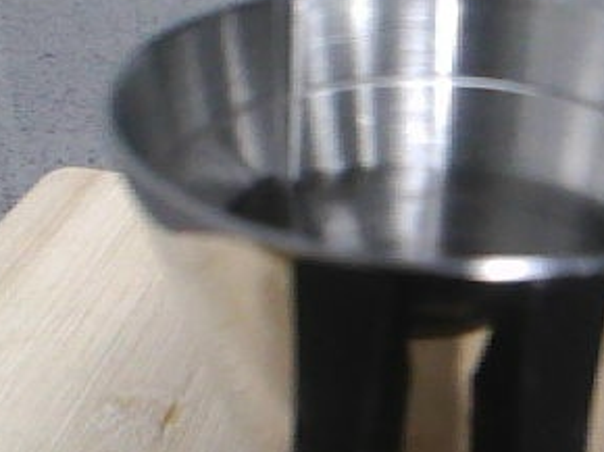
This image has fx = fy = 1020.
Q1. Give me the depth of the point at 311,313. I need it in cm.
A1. 6.8

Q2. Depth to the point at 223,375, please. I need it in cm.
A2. 24.6

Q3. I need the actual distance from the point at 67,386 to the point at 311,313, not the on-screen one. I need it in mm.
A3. 185

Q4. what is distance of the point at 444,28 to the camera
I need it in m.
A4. 0.127

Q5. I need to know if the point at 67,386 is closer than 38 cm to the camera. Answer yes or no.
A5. yes

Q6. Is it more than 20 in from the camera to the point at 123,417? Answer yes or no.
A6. no

